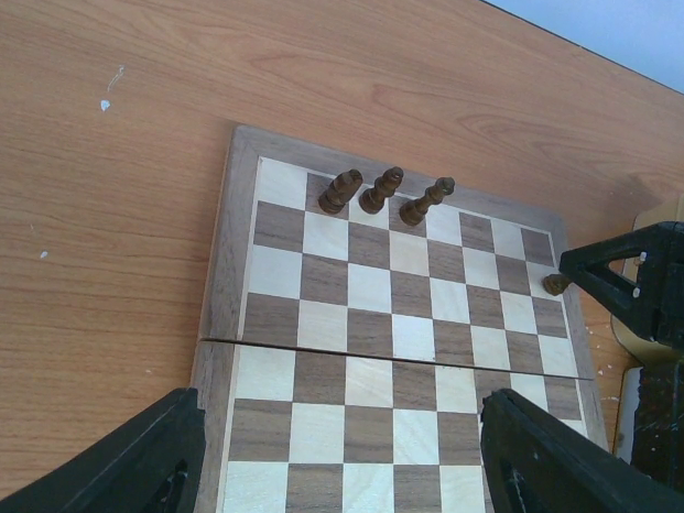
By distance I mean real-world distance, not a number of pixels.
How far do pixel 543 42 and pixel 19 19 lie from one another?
535 mm

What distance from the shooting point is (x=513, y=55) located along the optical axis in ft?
1.618

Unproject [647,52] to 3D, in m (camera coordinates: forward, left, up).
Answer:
(0.607, -0.430, 0.288)

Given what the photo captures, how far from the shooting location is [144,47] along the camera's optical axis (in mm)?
304

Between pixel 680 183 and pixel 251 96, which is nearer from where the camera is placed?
pixel 251 96

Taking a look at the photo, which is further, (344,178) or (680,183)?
(680,183)

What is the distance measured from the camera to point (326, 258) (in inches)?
10.71

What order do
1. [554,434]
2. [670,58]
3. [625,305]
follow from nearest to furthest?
[554,434] → [625,305] → [670,58]

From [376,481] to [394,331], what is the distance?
86 mm

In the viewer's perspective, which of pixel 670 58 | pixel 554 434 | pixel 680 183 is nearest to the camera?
pixel 554 434

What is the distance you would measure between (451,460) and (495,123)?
323 millimetres

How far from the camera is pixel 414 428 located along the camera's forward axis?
0.253m

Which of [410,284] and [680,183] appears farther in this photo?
[680,183]

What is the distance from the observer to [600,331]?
0.384 meters

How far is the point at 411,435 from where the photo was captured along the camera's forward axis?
0.251 metres

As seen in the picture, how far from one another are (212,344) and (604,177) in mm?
458

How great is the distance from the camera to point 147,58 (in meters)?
0.302

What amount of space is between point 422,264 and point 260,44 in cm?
22.1

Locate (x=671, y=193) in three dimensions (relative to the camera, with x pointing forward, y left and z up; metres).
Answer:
(0.522, -0.400, 0.077)

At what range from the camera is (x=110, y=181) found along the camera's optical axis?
10.25 inches

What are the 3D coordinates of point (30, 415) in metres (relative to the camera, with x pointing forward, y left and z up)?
(0.204, 0.151, -0.077)

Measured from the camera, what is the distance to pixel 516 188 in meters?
0.409

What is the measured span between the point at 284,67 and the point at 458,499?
1.090 feet
